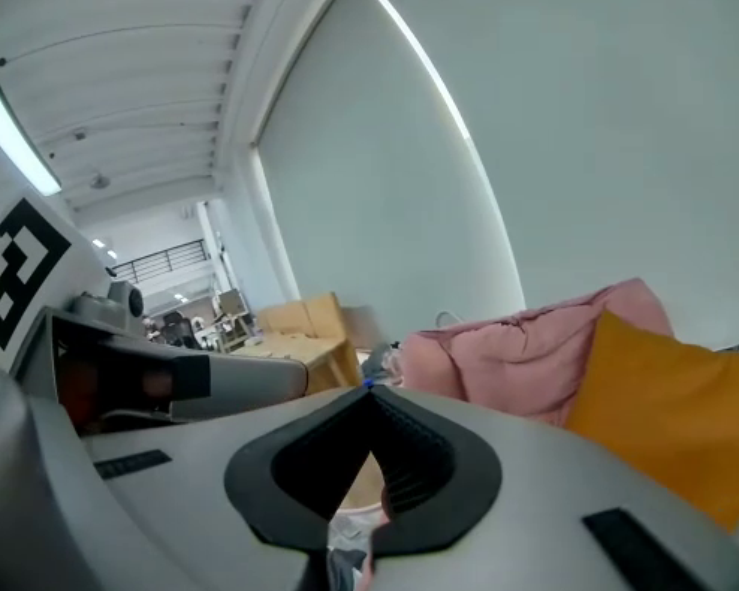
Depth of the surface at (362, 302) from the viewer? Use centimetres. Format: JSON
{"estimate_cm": 140.2}
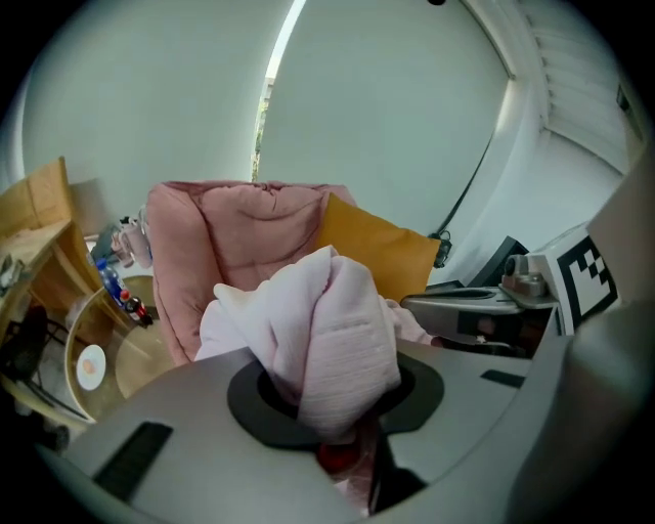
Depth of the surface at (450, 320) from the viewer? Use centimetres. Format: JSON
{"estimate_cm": 9.9}
